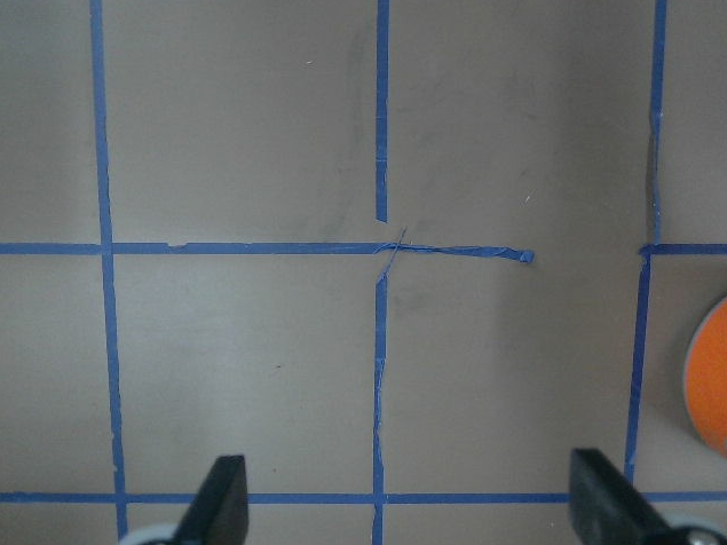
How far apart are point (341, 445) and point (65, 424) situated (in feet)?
0.839

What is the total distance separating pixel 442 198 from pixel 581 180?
0.122 m

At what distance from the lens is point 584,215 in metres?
0.469

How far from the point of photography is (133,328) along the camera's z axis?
1.573ft

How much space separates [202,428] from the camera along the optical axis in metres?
0.490

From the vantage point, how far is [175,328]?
480 mm

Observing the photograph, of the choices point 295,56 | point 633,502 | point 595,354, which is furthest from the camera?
point 595,354

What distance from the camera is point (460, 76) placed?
455 mm

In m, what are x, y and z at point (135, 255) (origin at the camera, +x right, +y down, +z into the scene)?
(-0.202, -0.015, 0.472)

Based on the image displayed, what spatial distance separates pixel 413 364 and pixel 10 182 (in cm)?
39.1

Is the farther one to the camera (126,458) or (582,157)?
(126,458)

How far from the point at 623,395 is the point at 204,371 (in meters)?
0.384

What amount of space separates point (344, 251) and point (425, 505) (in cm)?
25.1

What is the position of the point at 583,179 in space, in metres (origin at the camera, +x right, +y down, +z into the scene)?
(0.193, -0.082, 0.465)

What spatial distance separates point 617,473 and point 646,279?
398 millimetres

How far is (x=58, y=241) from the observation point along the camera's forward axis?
47.1 cm

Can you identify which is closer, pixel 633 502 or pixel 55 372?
pixel 633 502

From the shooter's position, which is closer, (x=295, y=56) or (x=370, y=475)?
(x=295, y=56)

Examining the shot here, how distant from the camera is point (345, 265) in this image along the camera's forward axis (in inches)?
18.63

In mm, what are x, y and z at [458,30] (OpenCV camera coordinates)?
(81, -206, 451)

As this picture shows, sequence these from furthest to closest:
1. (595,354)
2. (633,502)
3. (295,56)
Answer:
(595,354) > (295,56) > (633,502)

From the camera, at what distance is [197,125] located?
459mm

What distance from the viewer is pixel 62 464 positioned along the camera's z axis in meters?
0.494
